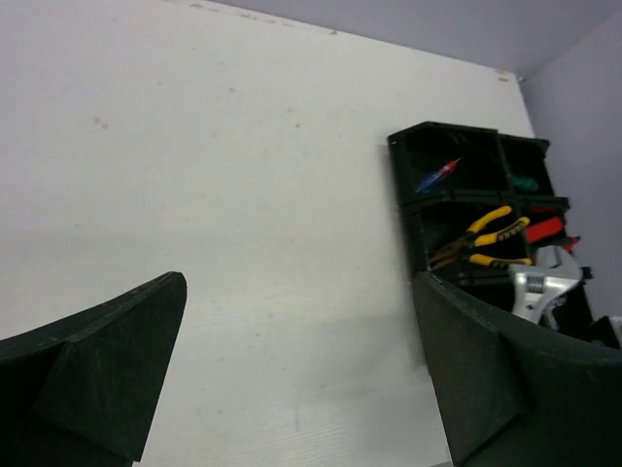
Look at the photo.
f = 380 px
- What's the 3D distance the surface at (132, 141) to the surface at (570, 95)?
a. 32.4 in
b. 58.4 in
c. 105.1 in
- a.
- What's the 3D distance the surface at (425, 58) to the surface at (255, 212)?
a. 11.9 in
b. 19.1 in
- b.
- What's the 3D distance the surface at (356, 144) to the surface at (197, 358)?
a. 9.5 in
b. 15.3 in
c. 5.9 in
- b.
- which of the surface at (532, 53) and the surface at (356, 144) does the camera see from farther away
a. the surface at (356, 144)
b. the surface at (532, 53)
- b.
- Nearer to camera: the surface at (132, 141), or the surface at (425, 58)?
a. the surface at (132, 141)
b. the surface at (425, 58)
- a.
